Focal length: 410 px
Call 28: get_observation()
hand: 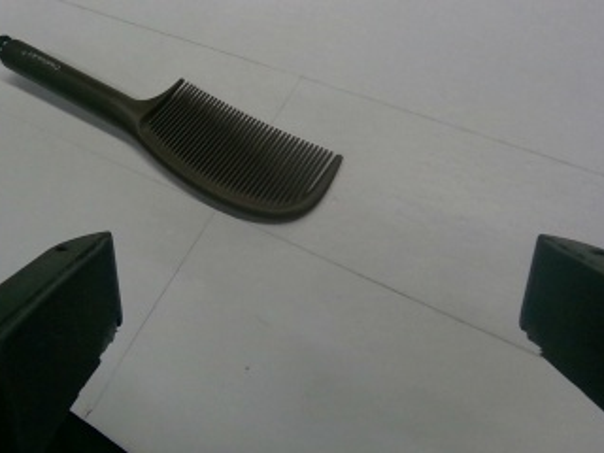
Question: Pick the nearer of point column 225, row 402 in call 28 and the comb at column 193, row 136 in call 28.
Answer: Checking point column 225, row 402 in call 28 against the comb at column 193, row 136 in call 28, the one with less depth is point column 225, row 402 in call 28.

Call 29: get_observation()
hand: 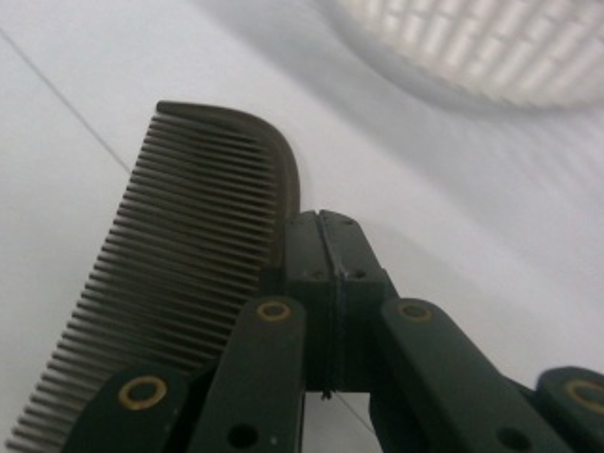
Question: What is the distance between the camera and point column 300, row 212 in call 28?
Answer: Relative to the camera, point column 300, row 212 in call 28 sits at a depth of 200 millimetres.

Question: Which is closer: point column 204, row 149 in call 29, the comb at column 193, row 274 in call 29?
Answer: Of point column 204, row 149 in call 29 and the comb at column 193, row 274 in call 29, the one in front from the camera's view is the comb at column 193, row 274 in call 29.

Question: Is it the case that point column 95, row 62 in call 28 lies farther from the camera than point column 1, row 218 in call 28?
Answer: Yes.

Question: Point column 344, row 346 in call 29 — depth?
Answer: From where the picture was taken, point column 344, row 346 in call 29 is about 75 millimetres away.

